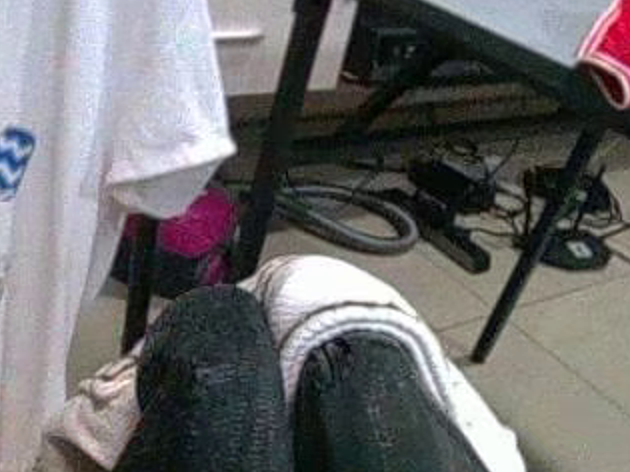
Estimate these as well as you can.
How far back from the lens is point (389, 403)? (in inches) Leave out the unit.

2.8

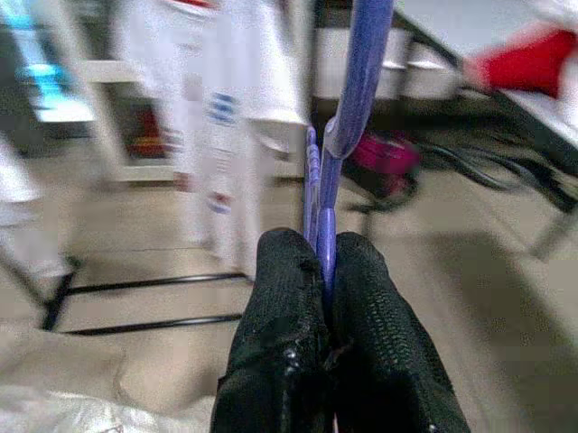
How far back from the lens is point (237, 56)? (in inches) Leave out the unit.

20.3

